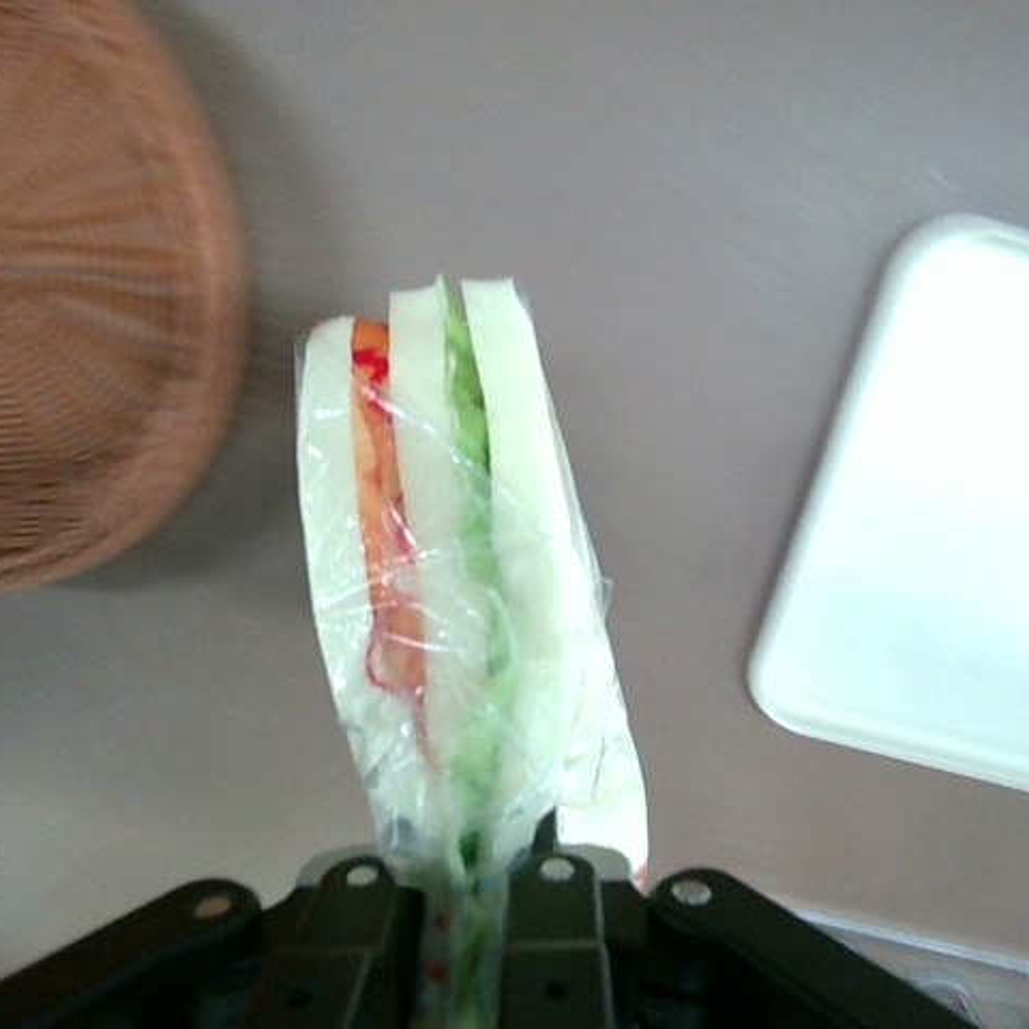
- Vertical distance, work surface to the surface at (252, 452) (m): 0.00
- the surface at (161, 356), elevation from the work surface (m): 0.02
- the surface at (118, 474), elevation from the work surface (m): 0.04
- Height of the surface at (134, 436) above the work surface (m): 0.03
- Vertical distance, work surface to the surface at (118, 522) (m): 0.06
